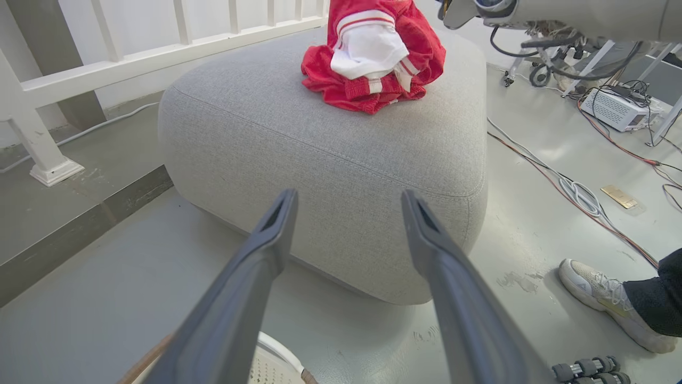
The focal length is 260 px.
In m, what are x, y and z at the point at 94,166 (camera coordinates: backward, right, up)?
(-0.543, -0.529, 0.039)

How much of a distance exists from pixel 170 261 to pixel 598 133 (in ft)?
7.05

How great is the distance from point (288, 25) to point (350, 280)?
1.01 meters

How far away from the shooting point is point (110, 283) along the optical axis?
0.45 m

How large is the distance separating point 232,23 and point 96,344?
831 mm

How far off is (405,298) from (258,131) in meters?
0.32

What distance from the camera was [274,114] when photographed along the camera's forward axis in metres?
0.35

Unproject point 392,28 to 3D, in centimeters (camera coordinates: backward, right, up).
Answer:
(-31.1, 6.4, 18.8)

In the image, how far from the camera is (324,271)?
427 millimetres

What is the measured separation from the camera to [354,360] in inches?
17.20

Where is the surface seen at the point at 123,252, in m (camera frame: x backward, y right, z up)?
(-0.490, -0.418, -0.132)

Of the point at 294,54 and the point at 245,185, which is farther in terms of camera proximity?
the point at 294,54

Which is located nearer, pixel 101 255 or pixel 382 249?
pixel 382 249

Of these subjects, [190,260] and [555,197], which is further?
[555,197]

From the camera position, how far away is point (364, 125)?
1.141 ft

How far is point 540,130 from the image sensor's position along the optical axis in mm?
1304

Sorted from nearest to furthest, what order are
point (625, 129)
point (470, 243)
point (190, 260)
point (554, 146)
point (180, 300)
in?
point (470, 243)
point (180, 300)
point (190, 260)
point (554, 146)
point (625, 129)

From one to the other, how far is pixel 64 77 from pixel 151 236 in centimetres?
34.0

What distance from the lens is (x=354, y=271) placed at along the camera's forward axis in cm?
39.0

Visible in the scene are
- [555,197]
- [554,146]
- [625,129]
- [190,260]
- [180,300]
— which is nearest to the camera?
[180,300]

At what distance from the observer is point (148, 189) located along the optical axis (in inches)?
22.38

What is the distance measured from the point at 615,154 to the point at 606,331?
1.24 m

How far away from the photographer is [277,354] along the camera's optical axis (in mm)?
297
